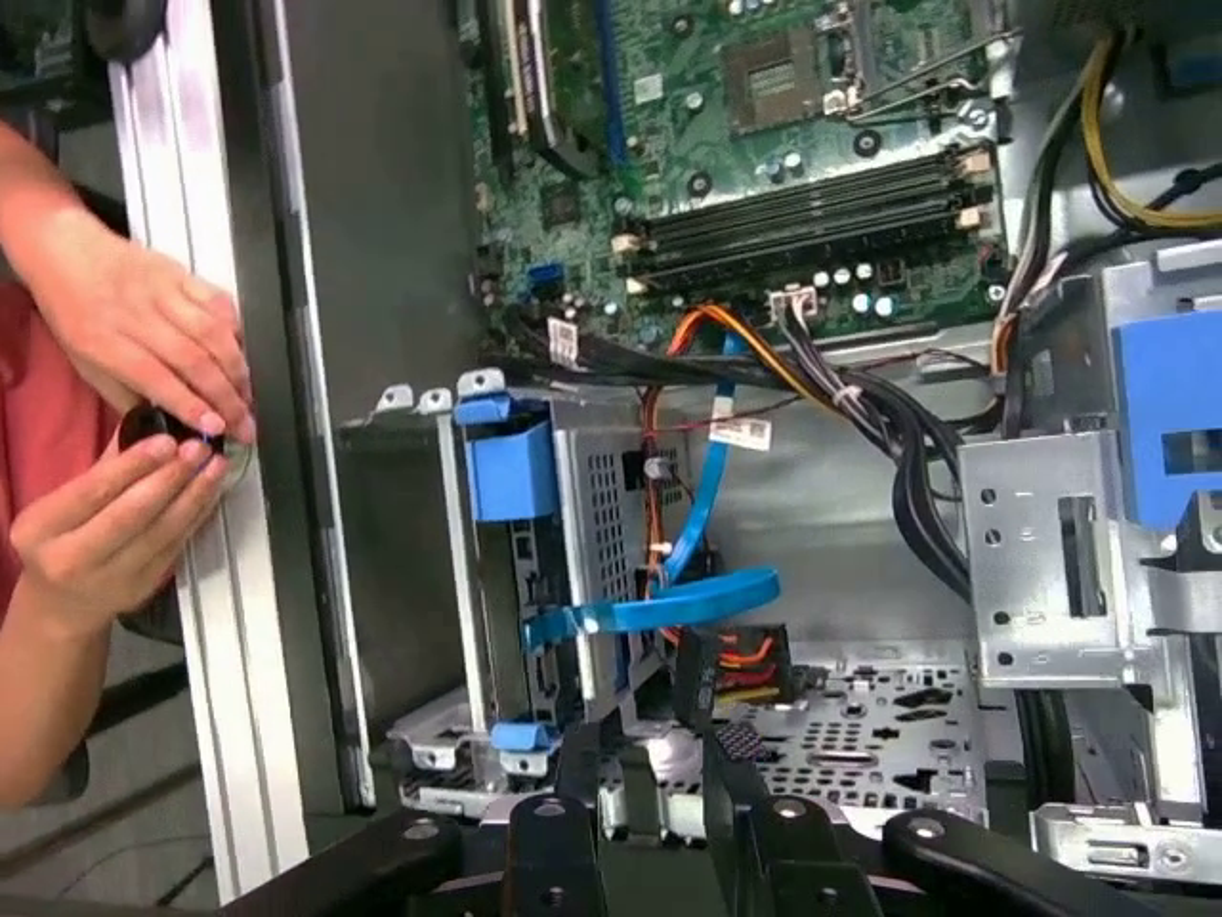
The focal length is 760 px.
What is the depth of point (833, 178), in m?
0.33
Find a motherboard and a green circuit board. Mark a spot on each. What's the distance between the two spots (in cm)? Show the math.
Motherboard: at (757, 157), depth ~ 34.4 cm
Green circuit board: at (684, 71), depth ~ 35.5 cm
Offset across the image ~ 5.6 cm
Depth offset = 35.5 - 34.4 = 1.1 cm
Straight-line distance = sqrt(offset across the image**2 + depth offset**2) = sqrt(5.6**2 + 1.1**2) = 5.7 cm
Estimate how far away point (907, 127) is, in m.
0.32
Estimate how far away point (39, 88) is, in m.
1.67
